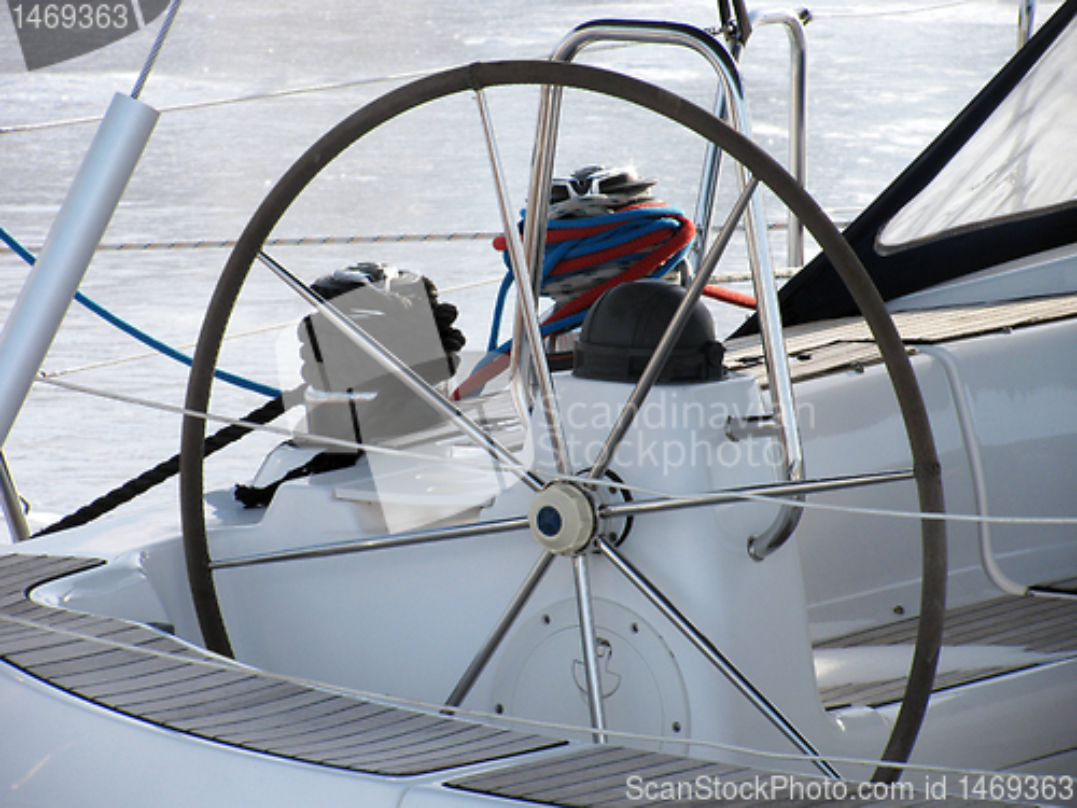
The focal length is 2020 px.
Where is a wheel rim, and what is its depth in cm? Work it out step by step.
Pixel: (686, 119)
Edges: (233, 255), (931, 436)
Size in the image = sqrt((931 - 233)^2 + (436 - 255)^2) = 721 px
True size ≈ 81.5 cm
Depth = focal length * true size / size in the image = 2020 * 81.5 / 721 = 228.3 cm
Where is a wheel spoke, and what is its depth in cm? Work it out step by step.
Pixel: (670, 335)
Edges: (593, 477), (754, 179)
Size in the image = sqrt((754 - 593)^2 + (477 - 179)^2) = 339 px
True size ≈ 40.2 cm
Depth = focal length * true size / size in the image = 2020 * 40.2 / 339 = 239.5 cm
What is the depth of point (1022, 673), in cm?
287.5
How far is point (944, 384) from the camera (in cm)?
321.3
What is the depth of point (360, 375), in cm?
296.7
